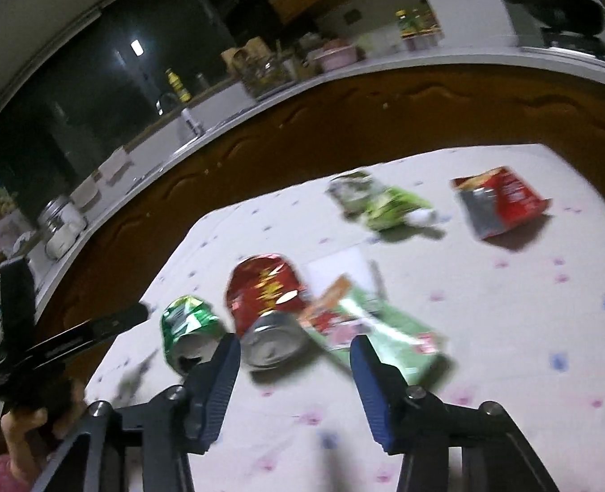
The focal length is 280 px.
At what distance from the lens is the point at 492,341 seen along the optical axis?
14.6 centimetres

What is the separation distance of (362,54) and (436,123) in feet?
3.550

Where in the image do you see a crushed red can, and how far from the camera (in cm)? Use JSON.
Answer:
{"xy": [265, 302], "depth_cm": 21.3}

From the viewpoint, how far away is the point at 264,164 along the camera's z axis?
4.250ft

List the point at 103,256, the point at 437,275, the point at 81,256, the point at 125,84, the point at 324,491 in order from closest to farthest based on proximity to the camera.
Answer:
the point at 324,491
the point at 437,275
the point at 81,256
the point at 103,256
the point at 125,84

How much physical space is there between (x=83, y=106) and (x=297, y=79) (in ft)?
4.959

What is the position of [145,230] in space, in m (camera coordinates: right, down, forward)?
(-0.756, -0.086, 1.183)

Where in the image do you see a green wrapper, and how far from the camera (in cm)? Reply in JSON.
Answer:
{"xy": [381, 204], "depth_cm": 27.2}

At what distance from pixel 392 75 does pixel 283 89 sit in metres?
0.848

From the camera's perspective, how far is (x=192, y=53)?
1447 mm

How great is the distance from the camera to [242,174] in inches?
50.20

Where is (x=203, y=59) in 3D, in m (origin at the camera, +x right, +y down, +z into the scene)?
(-0.652, -1.293, 1.483)

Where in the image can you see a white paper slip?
(339,271)

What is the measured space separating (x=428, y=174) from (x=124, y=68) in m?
2.055

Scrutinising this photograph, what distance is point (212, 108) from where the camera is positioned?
5.003ft

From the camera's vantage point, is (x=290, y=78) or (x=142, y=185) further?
(x=290, y=78)

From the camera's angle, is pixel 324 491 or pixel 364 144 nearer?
pixel 324 491

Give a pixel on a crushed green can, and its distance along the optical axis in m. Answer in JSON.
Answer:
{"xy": [189, 329], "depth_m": 0.225}

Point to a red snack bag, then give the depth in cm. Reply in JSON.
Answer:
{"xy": [498, 204], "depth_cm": 18.5}

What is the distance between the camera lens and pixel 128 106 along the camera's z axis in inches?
55.98

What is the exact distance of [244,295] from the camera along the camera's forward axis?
0.244 metres

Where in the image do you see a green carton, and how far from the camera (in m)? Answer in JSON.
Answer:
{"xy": [381, 334], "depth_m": 0.157}

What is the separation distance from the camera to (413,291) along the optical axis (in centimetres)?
21.1
